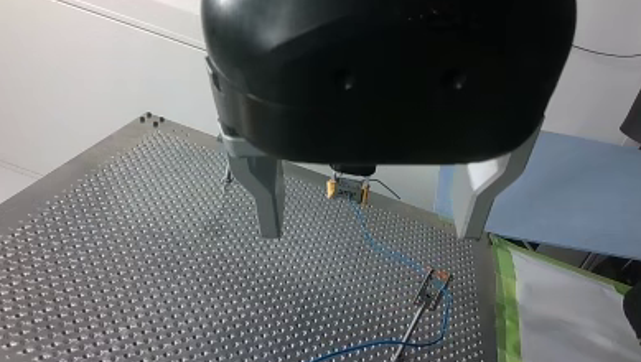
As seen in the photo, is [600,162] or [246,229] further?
[600,162]

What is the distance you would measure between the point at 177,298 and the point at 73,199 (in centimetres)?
26.8

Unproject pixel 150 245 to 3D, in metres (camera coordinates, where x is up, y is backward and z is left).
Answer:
(-0.100, -0.773, 0.260)

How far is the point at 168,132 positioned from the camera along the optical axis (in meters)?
1.095

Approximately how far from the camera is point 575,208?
1.163 meters

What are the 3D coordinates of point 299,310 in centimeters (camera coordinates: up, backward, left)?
(-19.2, -73.8, 3.2)

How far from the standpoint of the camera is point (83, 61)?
1.638 m

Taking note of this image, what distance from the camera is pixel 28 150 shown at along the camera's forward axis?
72.74 inches

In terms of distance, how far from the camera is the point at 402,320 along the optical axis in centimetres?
78.1

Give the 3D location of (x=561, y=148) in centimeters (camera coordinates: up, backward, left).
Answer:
(8.8, -136.9, -66.1)

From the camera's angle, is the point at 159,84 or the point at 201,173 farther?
the point at 159,84

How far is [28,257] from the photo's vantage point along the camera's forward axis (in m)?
0.689

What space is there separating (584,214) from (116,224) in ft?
3.266

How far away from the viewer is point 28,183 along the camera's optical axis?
1877 millimetres

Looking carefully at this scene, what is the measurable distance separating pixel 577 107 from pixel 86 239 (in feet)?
4.489

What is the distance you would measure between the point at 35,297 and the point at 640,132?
1.548 meters

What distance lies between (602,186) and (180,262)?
3.397ft

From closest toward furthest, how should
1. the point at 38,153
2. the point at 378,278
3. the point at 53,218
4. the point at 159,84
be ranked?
the point at 53,218 → the point at 378,278 → the point at 159,84 → the point at 38,153

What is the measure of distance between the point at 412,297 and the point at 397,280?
0.041 metres

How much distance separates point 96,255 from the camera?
72.7 cm

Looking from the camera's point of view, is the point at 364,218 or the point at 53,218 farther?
the point at 364,218

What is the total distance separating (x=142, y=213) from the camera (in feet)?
2.743

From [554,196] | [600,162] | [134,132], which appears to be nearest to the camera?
[134,132]
